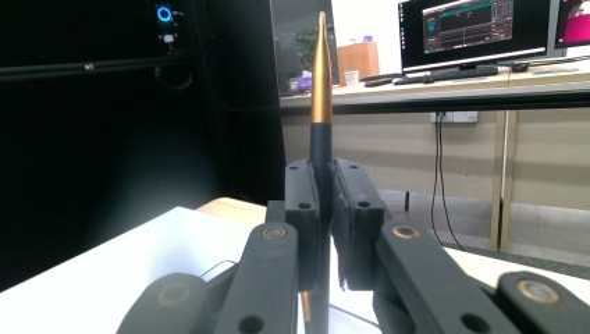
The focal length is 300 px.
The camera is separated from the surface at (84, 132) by 109 cm.
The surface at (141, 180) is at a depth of 125 cm.
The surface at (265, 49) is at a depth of 124 cm.
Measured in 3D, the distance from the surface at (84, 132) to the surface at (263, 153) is 70 cm.
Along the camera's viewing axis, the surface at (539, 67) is 122 cm out.
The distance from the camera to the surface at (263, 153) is 142 cm.
